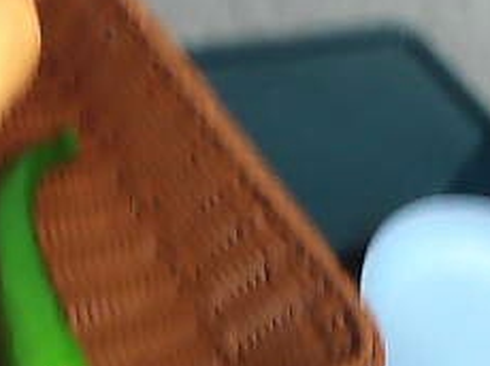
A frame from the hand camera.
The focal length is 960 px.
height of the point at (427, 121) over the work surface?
0.0 centimetres.

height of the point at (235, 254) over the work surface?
3.1 centimetres.

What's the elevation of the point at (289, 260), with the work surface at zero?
4.6 centimetres.

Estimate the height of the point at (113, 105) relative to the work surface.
2.7 centimetres.

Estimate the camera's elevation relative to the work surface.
32.6 centimetres.

